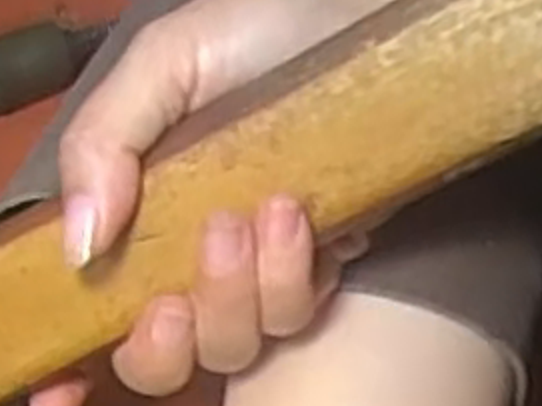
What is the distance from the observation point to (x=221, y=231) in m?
0.288

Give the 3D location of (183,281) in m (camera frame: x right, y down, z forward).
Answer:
(-0.021, 0.019, 0.310)

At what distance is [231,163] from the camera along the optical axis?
29.7cm

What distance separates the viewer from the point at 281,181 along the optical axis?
0.967ft

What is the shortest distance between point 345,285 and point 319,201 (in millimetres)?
43

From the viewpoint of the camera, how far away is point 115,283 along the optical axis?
313 millimetres

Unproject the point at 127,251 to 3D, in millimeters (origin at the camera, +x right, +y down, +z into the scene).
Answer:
(-35, 12, 310)

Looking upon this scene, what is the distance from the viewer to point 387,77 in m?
0.281

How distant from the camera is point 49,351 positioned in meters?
0.326

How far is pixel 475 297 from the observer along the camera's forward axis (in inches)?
13.65

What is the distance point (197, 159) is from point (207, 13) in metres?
0.038

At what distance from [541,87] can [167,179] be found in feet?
0.284

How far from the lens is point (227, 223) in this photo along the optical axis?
287mm

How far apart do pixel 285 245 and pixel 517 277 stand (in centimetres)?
9.2

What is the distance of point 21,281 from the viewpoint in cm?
31.9

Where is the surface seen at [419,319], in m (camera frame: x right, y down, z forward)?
(0.037, 0.029, 0.328)

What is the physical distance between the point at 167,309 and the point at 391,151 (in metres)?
0.065

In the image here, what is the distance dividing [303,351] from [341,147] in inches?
2.39
